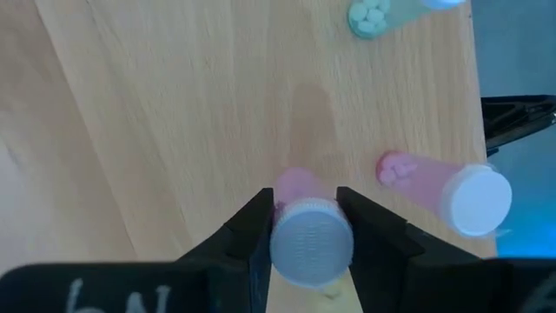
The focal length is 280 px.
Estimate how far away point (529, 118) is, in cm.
18.9
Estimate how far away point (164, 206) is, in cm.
19.2
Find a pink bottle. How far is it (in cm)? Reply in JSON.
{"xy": [462, 191], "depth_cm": 10.0}
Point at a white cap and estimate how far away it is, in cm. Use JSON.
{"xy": [311, 238], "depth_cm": 8.2}
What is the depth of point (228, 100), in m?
0.14
